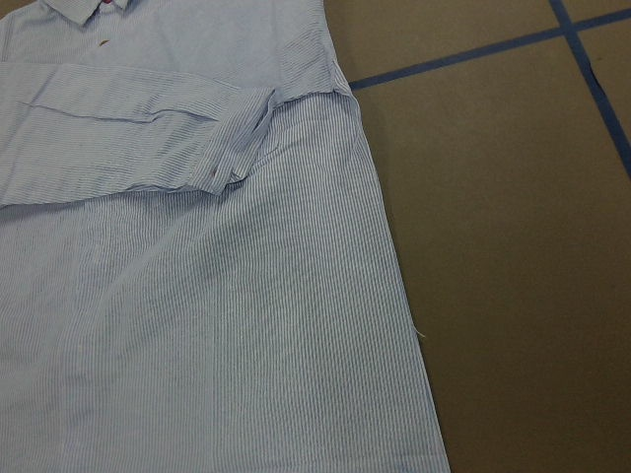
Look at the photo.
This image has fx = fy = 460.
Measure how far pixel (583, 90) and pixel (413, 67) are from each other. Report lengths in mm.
138 mm

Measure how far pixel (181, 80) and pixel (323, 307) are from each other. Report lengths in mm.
284 mm

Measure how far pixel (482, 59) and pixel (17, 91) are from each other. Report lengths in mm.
504 mm

